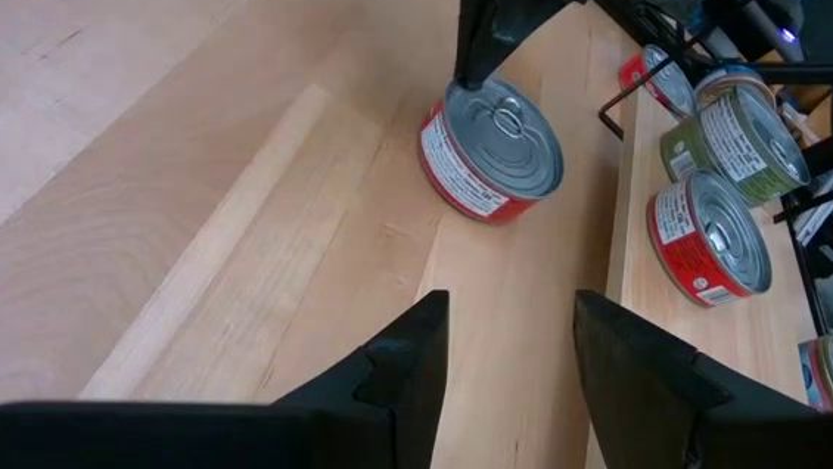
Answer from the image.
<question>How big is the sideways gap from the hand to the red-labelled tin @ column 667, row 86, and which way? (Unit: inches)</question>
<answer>7 in right.</answer>
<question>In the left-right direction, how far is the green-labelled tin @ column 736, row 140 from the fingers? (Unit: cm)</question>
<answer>17 cm right.</answer>
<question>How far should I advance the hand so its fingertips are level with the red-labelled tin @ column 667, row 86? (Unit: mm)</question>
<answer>About 366 mm.</answer>
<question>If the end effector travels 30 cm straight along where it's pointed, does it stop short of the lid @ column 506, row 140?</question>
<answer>No.</answer>
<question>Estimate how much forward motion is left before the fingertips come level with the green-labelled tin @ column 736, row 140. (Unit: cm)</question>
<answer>About 22 cm.</answer>
